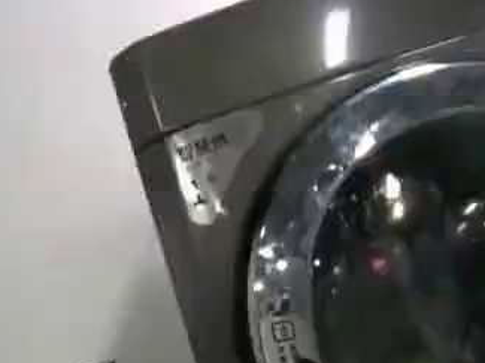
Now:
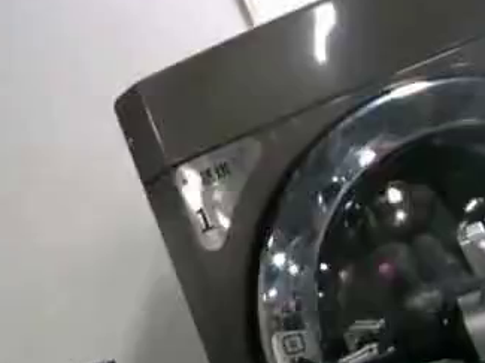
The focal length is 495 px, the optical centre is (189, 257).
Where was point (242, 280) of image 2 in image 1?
[232, 263]
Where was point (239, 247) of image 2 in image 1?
[231, 225]
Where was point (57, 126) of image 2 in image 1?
[52, 100]
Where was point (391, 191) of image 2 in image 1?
[396, 177]
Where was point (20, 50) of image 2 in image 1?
[20, 18]
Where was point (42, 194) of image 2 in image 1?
[32, 169]
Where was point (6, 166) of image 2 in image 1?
out of view
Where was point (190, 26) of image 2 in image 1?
[197, 8]
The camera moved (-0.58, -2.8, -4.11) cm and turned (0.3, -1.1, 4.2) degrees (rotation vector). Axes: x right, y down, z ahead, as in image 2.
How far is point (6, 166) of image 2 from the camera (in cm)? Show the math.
Same point in image 1: out of view, so can't triangulate
Estimated depth ≈ 152.6 cm
